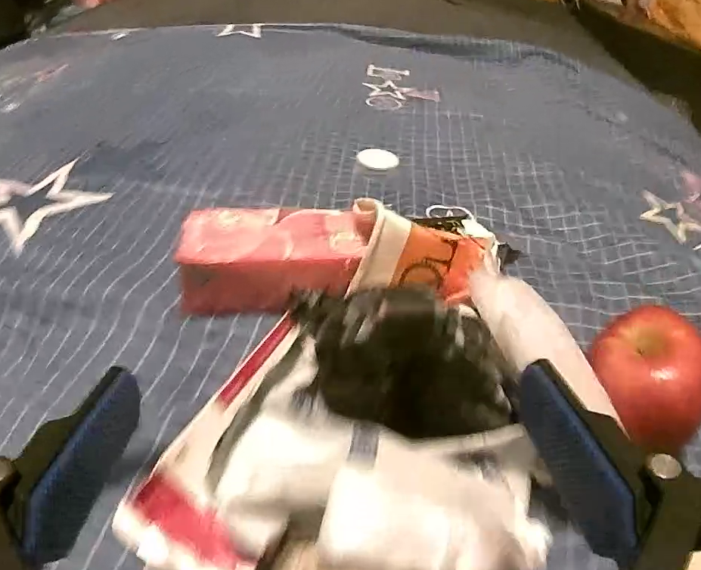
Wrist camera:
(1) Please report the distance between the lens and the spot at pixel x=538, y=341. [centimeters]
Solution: 16.9 cm
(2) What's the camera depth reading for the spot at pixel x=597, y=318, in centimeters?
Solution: 27.3 cm
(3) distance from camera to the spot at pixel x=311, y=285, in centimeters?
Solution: 25.8 cm
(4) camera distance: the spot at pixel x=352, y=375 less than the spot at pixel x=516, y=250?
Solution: yep
